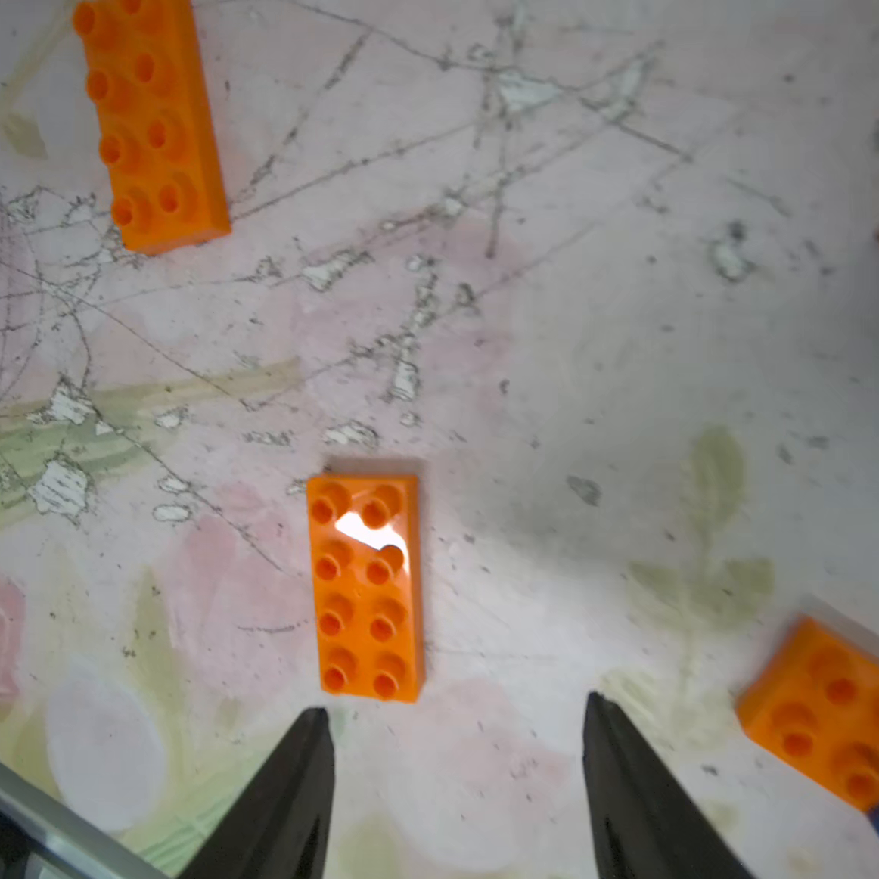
1. 32 millimetres forward along the gripper axis — would that still leave it short of the orange brick?
Yes.
2. do i go right to grab the orange brick?
No.
